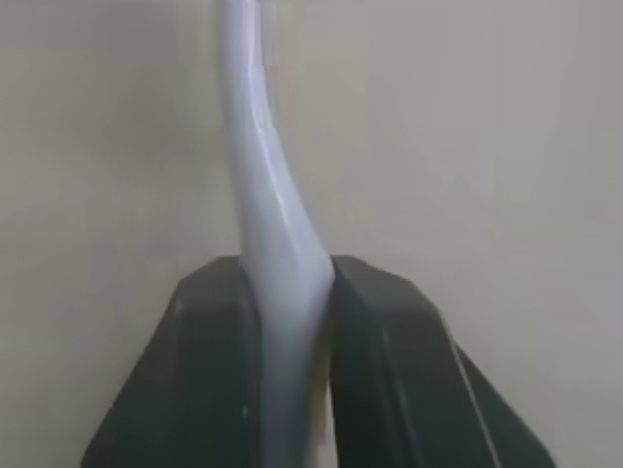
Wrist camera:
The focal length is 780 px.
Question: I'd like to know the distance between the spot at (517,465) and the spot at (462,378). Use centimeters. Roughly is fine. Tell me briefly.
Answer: Somewhere around 1 cm.

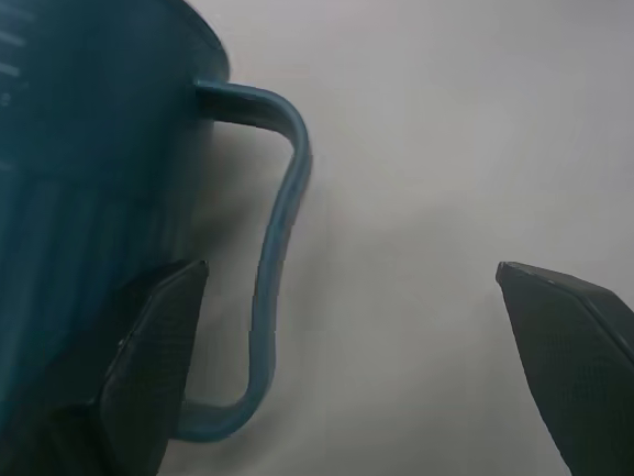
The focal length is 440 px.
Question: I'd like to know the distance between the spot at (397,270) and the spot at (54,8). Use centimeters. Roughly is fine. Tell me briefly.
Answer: Somewhere around 10 cm.

